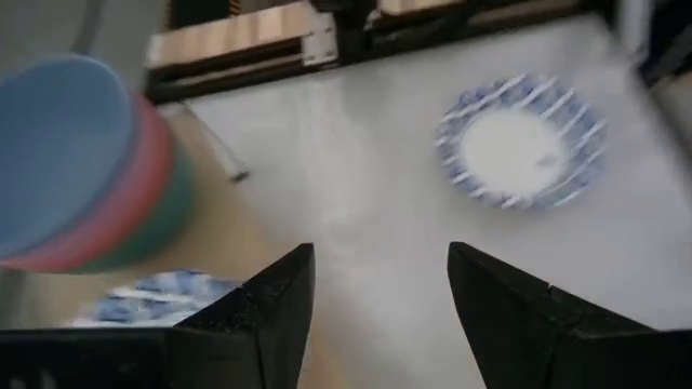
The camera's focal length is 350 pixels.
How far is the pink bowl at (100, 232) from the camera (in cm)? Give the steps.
Actual size ≈ 12.1 cm
Edge pixels: (48, 270), (165, 124)
Size in the image = √((165 - 48)² + (270 - 124)²) = 187 px
Depth = focal length · actual size / size in the image = 350 · 12.1 / 187 = 22.6 cm
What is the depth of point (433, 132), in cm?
50.3
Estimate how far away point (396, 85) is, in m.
0.55
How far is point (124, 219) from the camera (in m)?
0.24
